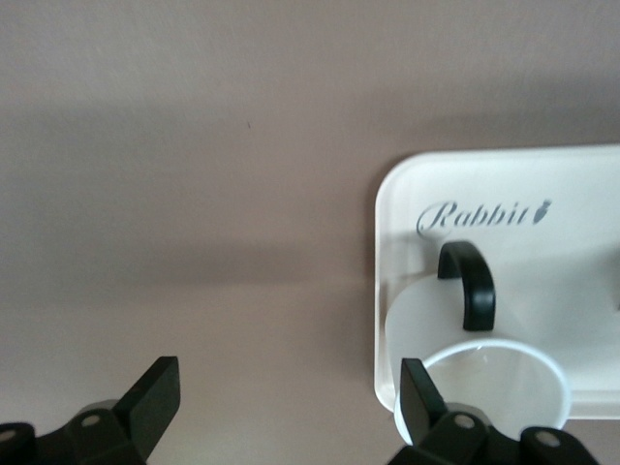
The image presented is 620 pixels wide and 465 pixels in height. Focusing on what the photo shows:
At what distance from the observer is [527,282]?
0.269 meters

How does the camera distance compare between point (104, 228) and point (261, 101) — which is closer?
point (261, 101)

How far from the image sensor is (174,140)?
24.7cm

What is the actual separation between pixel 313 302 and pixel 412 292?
7.5 centimetres

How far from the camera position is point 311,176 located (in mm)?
251

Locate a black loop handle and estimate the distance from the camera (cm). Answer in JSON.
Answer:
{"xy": [470, 284], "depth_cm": 19.9}

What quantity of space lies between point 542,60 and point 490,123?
0.139 feet

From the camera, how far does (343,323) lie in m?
0.295

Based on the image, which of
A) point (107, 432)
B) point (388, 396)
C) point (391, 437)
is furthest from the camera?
point (391, 437)

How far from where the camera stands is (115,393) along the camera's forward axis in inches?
13.41

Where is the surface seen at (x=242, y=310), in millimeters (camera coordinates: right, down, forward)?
(-56, 58, 296)

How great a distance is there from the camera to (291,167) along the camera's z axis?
0.249 m

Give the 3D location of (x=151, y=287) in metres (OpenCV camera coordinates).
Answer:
(-0.127, 0.040, 0.293)

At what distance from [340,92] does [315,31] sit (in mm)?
37

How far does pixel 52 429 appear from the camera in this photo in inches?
14.37

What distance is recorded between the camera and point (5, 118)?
0.248 m

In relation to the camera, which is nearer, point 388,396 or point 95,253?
point 95,253

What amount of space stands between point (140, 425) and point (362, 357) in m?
0.215
